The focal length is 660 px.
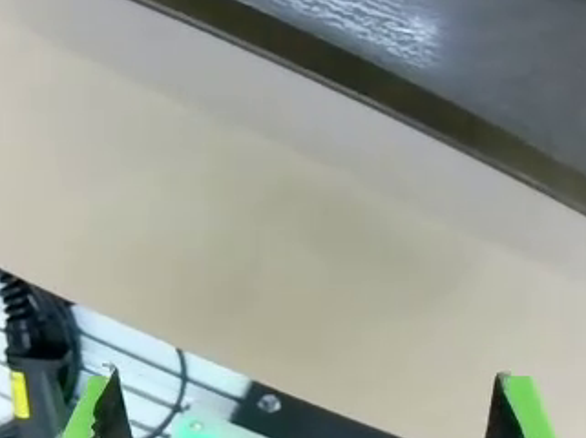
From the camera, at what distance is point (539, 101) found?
317mm

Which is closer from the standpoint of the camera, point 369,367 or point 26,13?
point 26,13

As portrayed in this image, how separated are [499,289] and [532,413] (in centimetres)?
24.1

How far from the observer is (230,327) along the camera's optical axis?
350mm

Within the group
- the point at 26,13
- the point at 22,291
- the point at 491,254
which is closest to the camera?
the point at 26,13

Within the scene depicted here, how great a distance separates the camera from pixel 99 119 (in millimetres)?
320

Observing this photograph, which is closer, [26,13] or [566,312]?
[26,13]

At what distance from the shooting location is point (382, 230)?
338 mm

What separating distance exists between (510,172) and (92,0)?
22.0 centimetres

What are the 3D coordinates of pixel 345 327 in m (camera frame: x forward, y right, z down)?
(0.351, 0.028, 0.058)

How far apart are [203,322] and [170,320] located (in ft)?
0.058

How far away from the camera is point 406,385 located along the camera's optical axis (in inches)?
14.22

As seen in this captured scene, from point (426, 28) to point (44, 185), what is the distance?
0.208 metres

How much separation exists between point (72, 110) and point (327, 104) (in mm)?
128

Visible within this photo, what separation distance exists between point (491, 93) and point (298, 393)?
19.2 cm

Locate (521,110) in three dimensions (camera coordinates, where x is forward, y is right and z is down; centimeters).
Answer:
(31.7, 11.5, -5.5)

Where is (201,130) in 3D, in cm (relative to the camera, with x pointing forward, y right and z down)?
(32.3, -4.5, -4.4)

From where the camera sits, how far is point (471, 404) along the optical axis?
0.366m

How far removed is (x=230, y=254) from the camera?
34.0 cm

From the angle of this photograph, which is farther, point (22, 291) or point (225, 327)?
point (22, 291)

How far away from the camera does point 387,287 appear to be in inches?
13.62

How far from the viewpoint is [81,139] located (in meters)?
0.322

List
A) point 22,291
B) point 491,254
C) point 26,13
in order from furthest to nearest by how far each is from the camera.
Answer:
point 22,291 → point 491,254 → point 26,13
